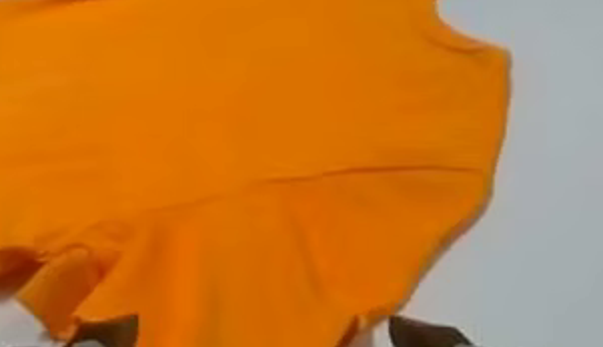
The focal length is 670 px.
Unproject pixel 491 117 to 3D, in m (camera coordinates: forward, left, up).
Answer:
(0.348, -0.095, 0.028)

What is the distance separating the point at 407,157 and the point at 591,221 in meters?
0.085

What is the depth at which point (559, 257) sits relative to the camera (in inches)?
10.66

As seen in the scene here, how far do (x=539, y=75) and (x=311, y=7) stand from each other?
7.01 inches

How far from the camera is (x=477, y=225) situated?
0.291m

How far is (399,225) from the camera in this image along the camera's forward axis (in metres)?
0.288

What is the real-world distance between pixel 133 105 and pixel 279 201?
153mm

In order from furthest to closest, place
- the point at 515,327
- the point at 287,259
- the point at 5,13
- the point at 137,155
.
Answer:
1. the point at 5,13
2. the point at 137,155
3. the point at 287,259
4. the point at 515,327

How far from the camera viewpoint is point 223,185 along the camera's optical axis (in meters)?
0.327

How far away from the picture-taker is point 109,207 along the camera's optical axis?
1.070 ft

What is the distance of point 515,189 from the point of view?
30.6 cm

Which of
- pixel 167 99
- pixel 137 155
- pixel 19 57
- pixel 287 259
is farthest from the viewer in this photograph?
pixel 19 57

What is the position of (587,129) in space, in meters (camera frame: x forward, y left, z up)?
(0.334, -0.136, 0.021)

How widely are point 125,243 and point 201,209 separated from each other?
40 mm

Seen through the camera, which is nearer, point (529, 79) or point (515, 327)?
point (515, 327)

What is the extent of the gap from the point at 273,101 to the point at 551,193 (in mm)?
162

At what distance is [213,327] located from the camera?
24.7 cm

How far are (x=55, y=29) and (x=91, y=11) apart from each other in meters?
0.037

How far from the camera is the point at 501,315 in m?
0.251

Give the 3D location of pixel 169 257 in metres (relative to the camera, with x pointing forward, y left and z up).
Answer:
(0.285, 0.058, -0.037)

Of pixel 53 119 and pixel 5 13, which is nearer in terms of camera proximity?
pixel 53 119

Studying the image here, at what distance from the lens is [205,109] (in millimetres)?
396

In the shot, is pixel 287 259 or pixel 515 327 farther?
pixel 287 259
